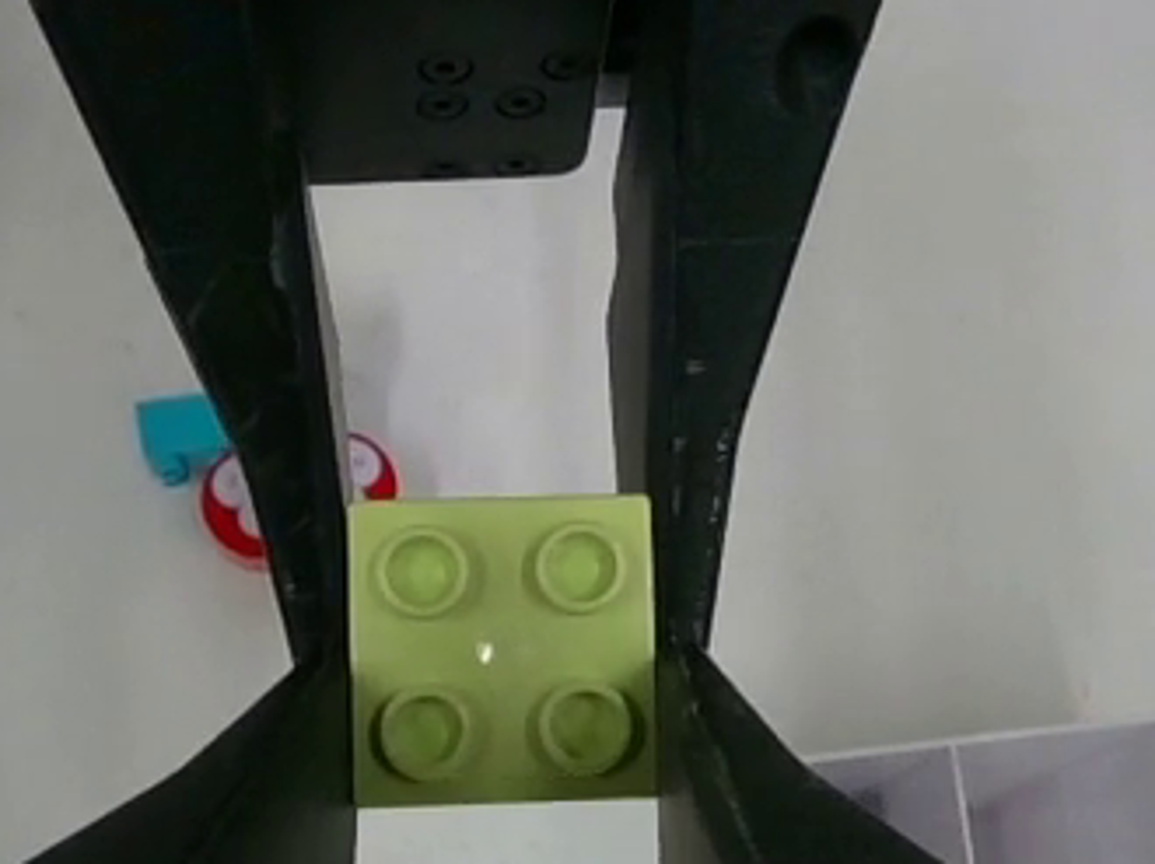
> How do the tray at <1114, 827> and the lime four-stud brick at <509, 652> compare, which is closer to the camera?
The lime four-stud brick
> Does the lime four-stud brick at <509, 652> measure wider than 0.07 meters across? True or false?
False
